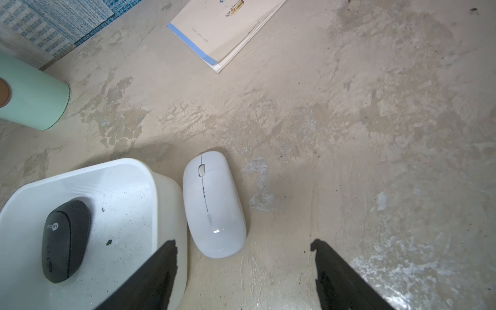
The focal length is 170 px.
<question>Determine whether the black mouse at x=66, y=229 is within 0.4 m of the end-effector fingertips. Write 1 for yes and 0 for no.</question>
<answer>1</answer>
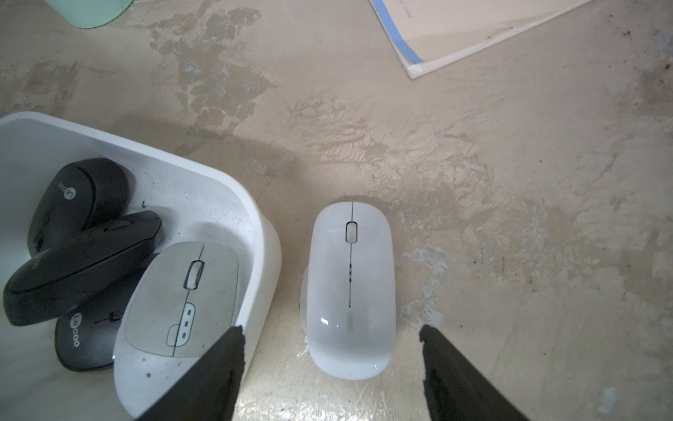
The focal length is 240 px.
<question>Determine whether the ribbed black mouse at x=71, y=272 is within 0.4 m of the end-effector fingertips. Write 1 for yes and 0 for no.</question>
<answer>1</answer>
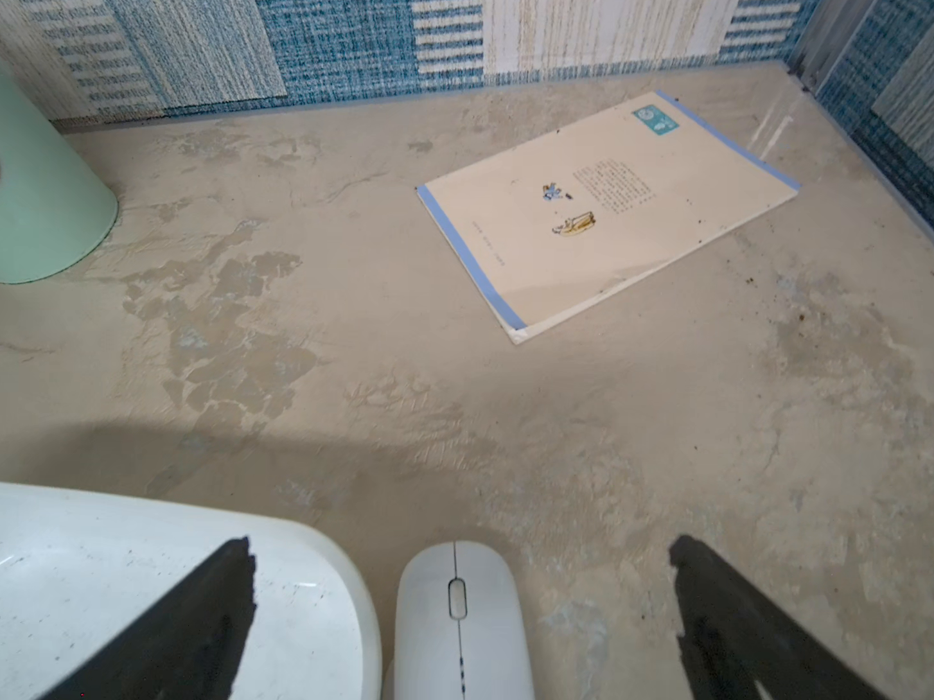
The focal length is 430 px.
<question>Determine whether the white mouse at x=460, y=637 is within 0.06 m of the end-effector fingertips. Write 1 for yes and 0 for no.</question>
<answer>0</answer>
